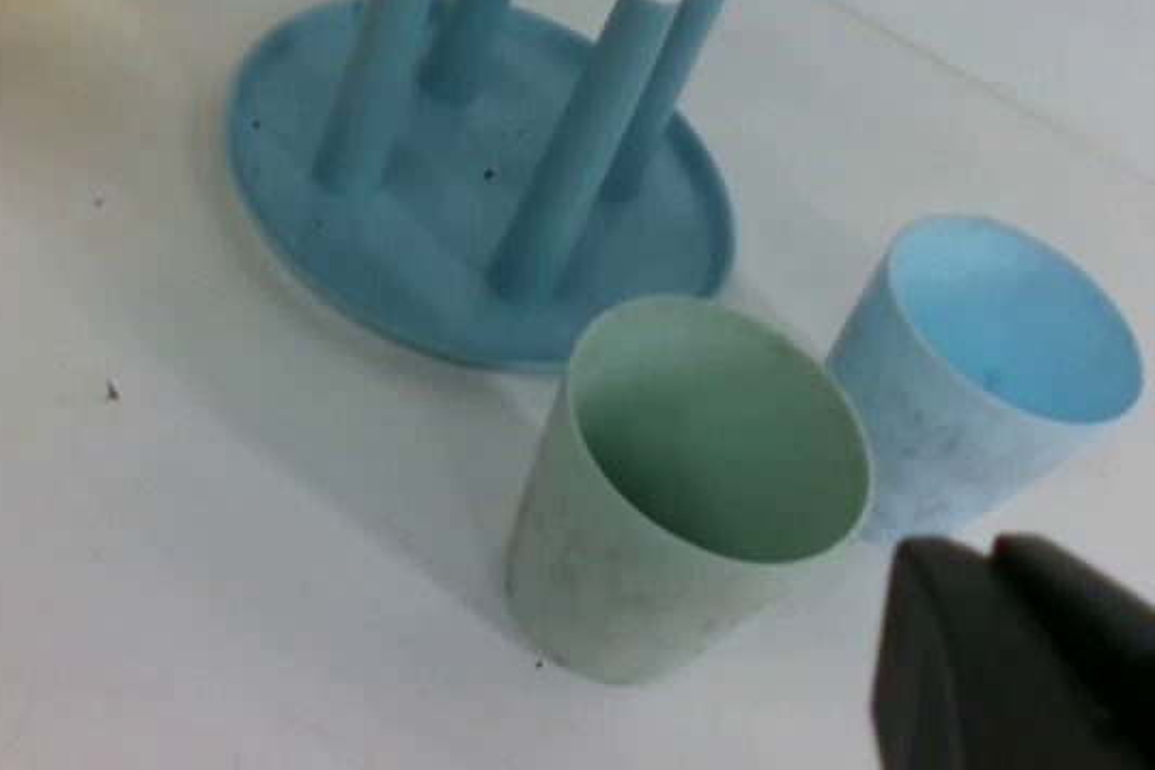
The length of the cup at (693,491) is what? Roughly is fine.

~0.10 metres

I'd like to know the width of the cup at (693,491). Roughly is fine.

~0.07 metres

How long would a straight line from the cup at (693,491) to the stand at (489,179) be? Roughly is fine.

~0.16 metres

